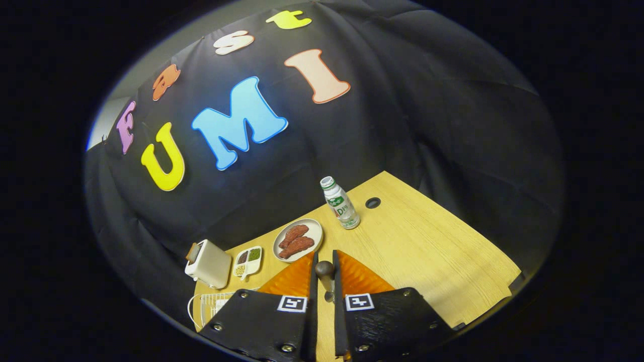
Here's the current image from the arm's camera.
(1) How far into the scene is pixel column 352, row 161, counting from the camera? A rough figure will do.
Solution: About 67 centimetres from the camera.
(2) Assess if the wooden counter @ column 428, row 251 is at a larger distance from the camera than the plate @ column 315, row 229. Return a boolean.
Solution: False
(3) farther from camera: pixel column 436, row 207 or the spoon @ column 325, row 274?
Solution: Probably pixel column 436, row 207.
